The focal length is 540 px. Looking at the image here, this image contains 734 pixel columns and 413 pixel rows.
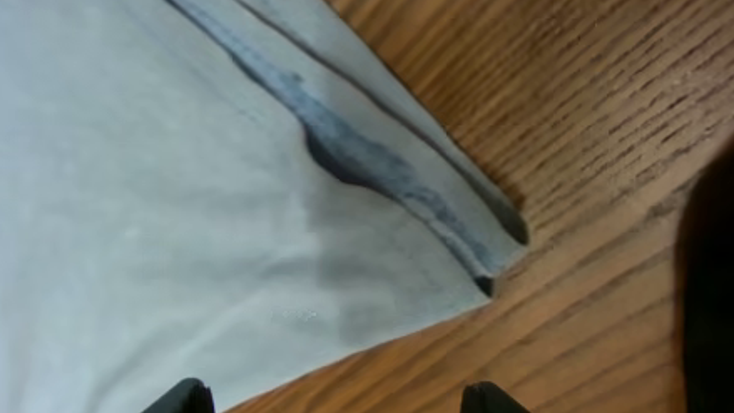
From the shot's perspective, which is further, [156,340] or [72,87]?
[156,340]

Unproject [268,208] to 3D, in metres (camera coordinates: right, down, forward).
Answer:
(-0.026, 0.000, 0.141)

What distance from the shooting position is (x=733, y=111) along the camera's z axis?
111 millimetres

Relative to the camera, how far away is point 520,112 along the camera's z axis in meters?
0.118

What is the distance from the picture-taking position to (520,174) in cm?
12.6

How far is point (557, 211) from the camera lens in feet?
0.426

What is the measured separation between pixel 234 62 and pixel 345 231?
5.0 cm

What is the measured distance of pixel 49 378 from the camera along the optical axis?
0.206m

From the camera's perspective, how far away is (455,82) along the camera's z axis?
0.116 metres

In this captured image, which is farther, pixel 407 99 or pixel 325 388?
pixel 325 388

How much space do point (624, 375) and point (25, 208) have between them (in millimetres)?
181

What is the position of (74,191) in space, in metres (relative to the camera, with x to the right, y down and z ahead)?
(-0.084, -0.004, 0.150)

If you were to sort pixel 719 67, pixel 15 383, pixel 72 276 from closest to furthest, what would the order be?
pixel 719 67 < pixel 72 276 < pixel 15 383

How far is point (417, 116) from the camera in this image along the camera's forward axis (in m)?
0.122

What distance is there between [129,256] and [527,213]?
0.114 m

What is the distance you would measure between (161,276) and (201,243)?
22 millimetres

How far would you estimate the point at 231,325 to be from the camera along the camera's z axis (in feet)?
0.550

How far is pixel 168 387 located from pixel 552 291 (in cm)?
13.8

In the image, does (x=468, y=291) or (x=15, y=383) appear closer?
(x=468, y=291)

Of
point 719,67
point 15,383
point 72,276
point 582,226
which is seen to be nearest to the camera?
point 719,67

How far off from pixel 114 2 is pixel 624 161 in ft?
0.385

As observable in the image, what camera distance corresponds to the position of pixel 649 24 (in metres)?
0.104

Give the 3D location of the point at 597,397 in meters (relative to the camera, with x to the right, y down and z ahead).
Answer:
(0.067, 0.056, 0.162)
